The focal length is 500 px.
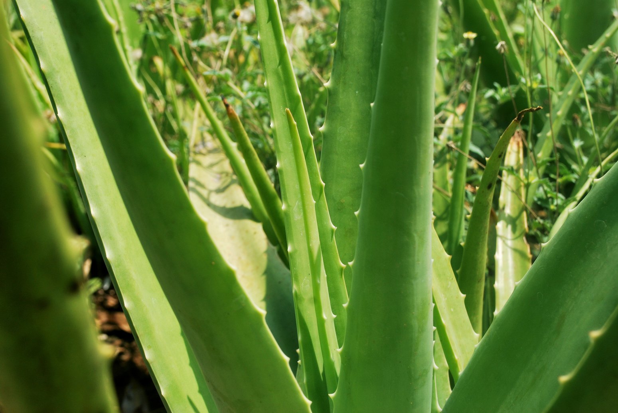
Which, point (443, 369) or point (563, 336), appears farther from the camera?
point (443, 369)

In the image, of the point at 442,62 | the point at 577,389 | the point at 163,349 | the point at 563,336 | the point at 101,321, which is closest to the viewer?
the point at 577,389

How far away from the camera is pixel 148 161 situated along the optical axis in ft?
1.16

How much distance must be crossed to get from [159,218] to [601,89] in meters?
1.15

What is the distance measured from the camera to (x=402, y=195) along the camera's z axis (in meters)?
0.39

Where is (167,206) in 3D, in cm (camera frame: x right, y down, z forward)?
(-10, 0, 36)

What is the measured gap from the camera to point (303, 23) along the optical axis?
1239 millimetres

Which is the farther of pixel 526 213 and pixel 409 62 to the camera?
pixel 526 213

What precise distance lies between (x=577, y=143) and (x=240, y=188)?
68 cm

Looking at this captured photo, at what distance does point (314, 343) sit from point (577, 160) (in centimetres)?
82

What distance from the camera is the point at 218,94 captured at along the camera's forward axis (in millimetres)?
1200

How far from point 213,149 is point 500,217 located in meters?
0.72

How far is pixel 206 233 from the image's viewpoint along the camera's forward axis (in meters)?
0.37

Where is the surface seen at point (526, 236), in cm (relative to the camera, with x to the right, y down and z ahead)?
(50, 7, 114)

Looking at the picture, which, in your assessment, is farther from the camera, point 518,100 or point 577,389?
point 518,100

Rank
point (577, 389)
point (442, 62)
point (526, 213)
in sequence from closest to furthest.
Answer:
point (577, 389)
point (526, 213)
point (442, 62)

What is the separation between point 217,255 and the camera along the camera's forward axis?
38cm

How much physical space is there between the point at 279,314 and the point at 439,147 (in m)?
0.50

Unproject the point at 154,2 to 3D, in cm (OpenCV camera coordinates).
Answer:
(-43, -56, 138)

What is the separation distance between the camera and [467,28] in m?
1.23

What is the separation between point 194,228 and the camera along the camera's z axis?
367 millimetres

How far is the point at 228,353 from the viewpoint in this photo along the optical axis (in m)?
0.42

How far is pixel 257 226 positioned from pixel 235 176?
21cm
